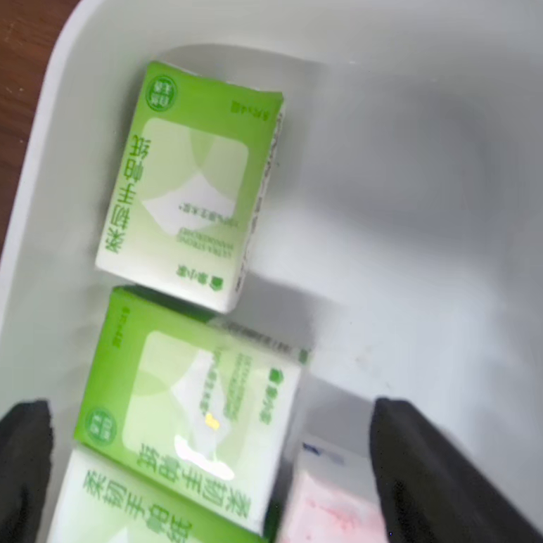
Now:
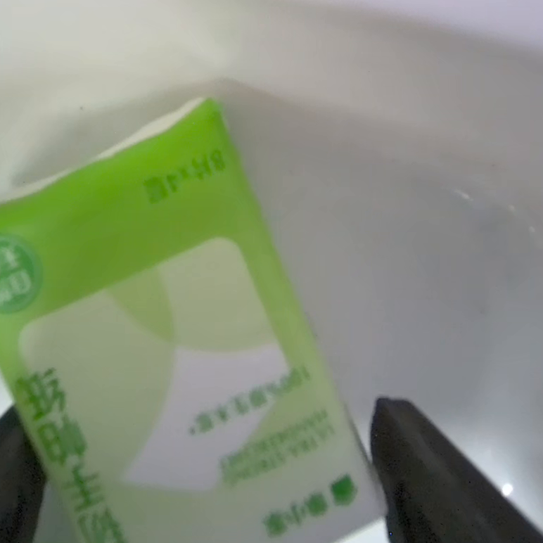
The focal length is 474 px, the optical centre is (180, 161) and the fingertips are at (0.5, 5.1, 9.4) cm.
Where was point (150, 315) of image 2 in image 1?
[199, 151]
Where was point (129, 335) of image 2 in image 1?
[186, 152]
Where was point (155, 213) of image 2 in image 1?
[229, 116]
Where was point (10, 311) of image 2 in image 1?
[153, 108]
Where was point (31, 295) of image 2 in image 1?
[164, 108]
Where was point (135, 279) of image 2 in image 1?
[203, 133]
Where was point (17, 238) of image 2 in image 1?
[174, 84]
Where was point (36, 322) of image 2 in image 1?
[158, 119]
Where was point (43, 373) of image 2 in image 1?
[146, 140]
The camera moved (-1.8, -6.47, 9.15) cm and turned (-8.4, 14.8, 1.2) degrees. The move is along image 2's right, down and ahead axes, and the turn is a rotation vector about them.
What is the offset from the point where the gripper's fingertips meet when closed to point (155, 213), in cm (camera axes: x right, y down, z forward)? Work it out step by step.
Same point in image 1: (229, 116)
Lens distortion: small, but non-square pixels can throw off triangulation
Estimated depth ≈ 8.0 cm
Right of the camera = (x − centre x) × depth / focal length = (155 − 180) × 8.0 / 474 = -0.4 cm
Down from the camera = (y − centre y) × depth / focal length = (213 − 161) × 8.0 / 474 = 0.9 cm
Offset = (right, down, depth) − fingertips = (-0.4, 0.9, 8.0) − (0.5, 5.1, 9.4) = (-0.9, -4.2, -1.4) cm
Between the fingers? no
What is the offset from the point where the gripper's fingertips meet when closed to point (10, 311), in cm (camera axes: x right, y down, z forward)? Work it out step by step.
Same point in image 1: (153, 108)
Lens distortion: small
Without the rotation = (153, 108) rotated by (8.4, -14.8, -1.2) degrees = (21, 33)
Disparity in y = 33 − 311 = -278 px
Pixels from centre = 33 − 161 = -128 px
Depth = (focal length × move down − pixels from centre × move ahead) / disparity = (474 × (-6.47) − (-128) × 9.15) / (-278) = (-3066.78 − (-1171.2)) / (-278) = -1895.58 / (-278) = 6.8 cm
Right of the camera ≈ -2.5 cm
Down from the camera ≈ 2.0 cm
Offset = (right, down, depth) − fingertips = (-2.5, 2.0, 6.8) − (0.5, 5.1, 9.4) = (-3.0, -3.1, -2.6) cm
Between the fingers? no
